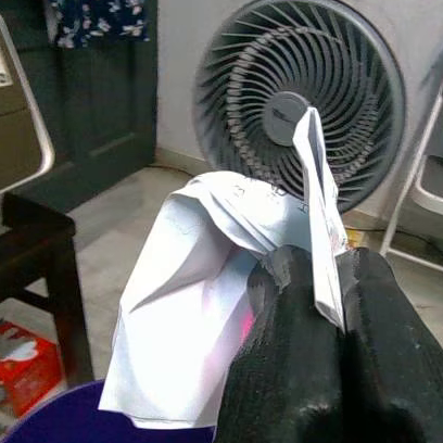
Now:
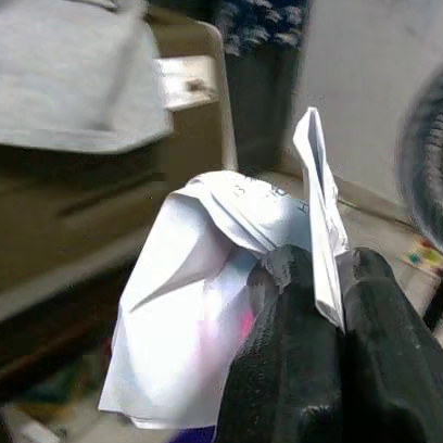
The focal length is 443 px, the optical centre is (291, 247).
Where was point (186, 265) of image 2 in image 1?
moved
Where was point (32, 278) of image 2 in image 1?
out of view
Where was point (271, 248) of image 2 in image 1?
moved
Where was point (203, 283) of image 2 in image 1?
moved
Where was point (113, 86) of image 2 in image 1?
out of view
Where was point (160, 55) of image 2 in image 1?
out of view
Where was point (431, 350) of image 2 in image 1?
on the gripper
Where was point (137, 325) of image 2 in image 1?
on the gripper
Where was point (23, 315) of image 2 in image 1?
out of view
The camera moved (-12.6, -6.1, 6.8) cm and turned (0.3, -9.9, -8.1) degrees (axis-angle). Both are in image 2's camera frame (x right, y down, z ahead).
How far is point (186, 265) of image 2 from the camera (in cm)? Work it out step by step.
In image 1: it moved, so can't triangulate
Depth by eye ≈ 11.3 cm
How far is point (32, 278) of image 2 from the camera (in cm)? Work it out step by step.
In image 1: out of view, so can't triangulate
Depth by eye ≈ 38.8 cm
